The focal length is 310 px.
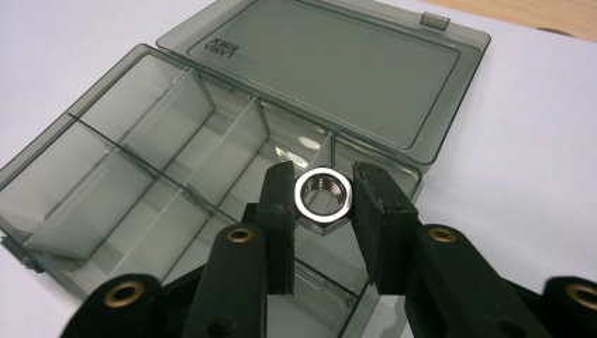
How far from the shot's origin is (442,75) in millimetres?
209

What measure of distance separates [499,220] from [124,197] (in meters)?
0.218

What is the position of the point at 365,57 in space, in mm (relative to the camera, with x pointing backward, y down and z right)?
(-224, -83, 50)

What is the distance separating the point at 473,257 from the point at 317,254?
113 millimetres

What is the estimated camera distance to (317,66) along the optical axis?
22.4cm

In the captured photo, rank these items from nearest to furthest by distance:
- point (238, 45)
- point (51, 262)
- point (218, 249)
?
point (218, 249) → point (51, 262) → point (238, 45)

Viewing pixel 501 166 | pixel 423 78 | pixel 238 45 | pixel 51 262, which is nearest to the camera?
pixel 51 262

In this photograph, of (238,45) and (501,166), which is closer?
(501,166)

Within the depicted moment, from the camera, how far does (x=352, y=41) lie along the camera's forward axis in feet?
0.764

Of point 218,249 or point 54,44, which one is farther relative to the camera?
point 54,44

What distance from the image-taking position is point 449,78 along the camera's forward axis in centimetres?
20.7

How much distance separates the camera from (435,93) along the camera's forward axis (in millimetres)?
203

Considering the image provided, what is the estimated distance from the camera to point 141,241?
0.465ft

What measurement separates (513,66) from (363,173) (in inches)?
7.58

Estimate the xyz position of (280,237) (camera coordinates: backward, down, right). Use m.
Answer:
(-0.074, 0.016, -0.004)

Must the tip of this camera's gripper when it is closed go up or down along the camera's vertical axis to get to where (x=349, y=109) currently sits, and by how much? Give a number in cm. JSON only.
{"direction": "up", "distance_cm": 4.8}

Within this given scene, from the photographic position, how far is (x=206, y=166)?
15.9 cm

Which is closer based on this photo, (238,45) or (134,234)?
(134,234)

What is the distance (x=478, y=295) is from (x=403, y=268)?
2.4 cm

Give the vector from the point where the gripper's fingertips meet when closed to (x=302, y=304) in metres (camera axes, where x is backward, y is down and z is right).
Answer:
(-0.047, 0.062, -0.007)

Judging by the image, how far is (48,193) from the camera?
189 mm

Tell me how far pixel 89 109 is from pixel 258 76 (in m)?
0.109

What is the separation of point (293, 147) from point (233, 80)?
0.056m

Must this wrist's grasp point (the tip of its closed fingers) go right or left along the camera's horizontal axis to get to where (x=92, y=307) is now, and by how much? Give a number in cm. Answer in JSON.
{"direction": "left", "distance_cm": 4.6}

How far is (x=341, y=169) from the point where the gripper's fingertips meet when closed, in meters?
0.080

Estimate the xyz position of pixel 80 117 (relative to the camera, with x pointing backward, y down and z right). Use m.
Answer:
(-0.183, -0.031, -0.131)

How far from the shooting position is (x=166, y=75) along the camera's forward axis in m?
0.217
